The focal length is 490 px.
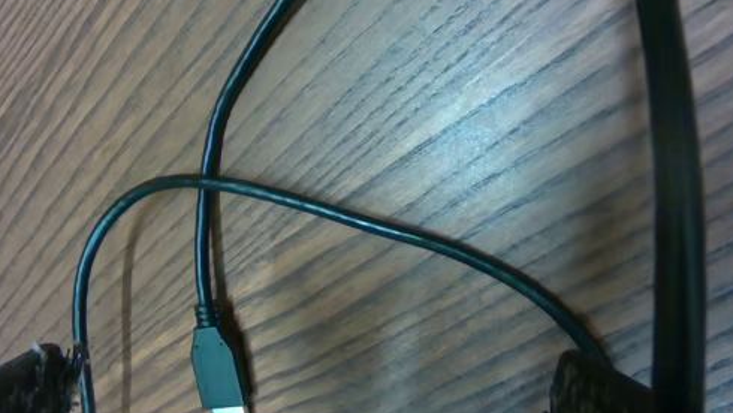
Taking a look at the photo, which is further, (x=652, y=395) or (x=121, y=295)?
(x=121, y=295)

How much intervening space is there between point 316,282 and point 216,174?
0.05 m

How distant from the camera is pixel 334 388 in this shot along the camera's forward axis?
0.510ft

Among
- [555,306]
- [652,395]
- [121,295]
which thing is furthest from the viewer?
[121,295]

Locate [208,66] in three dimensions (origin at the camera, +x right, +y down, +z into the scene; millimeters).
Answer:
(-54, -48, 160)

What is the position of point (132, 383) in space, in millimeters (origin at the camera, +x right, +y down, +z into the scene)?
(-93, 70, 185)

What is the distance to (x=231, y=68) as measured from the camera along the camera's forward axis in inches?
6.17

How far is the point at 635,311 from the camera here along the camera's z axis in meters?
0.13

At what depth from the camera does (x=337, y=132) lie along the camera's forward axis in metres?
0.15

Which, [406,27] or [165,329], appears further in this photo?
[165,329]

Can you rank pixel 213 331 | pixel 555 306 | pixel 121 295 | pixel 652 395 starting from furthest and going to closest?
pixel 121 295, pixel 213 331, pixel 555 306, pixel 652 395

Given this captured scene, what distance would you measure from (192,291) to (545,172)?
0.12 metres

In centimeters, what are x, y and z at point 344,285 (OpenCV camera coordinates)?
(-0.7, 2.4, 15.1)

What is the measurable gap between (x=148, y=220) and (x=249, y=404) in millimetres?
76

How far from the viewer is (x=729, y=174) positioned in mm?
117

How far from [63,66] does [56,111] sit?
19 millimetres

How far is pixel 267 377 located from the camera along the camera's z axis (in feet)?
0.54

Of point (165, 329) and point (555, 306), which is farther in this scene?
point (165, 329)

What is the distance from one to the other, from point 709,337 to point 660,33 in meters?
0.07

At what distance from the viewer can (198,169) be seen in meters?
0.17

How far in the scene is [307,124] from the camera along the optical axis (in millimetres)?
150

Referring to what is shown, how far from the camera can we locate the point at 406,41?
13.8 centimetres

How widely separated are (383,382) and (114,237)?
11.6 cm
